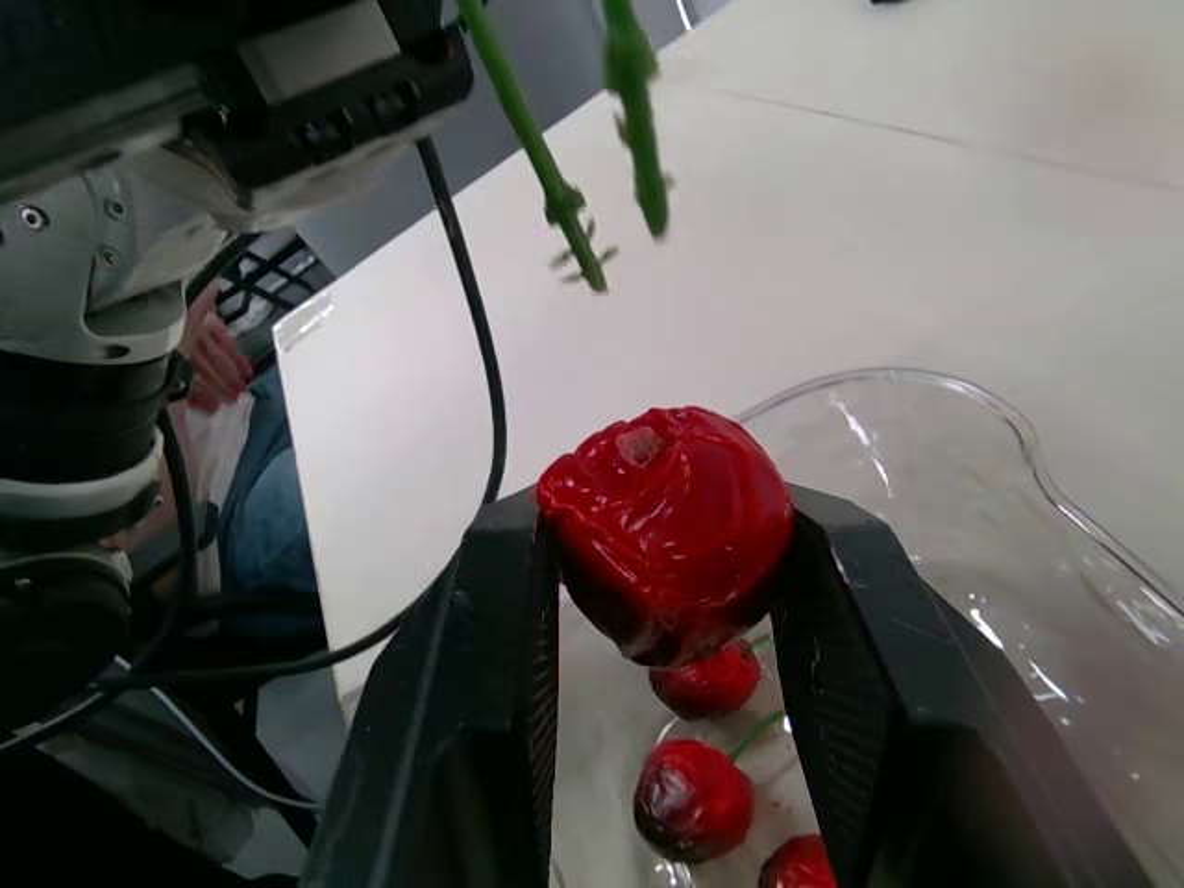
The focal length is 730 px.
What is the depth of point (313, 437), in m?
0.481
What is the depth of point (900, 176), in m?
0.366
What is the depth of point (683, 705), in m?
0.221
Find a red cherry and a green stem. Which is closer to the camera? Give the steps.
Red cherry: pixel (692, 796), depth ≈ 19.6 cm
Green stem: pixel (770, 720), depth ≈ 21.8 cm
Comparison: 19.6 < 21.8
Answer: red cherry
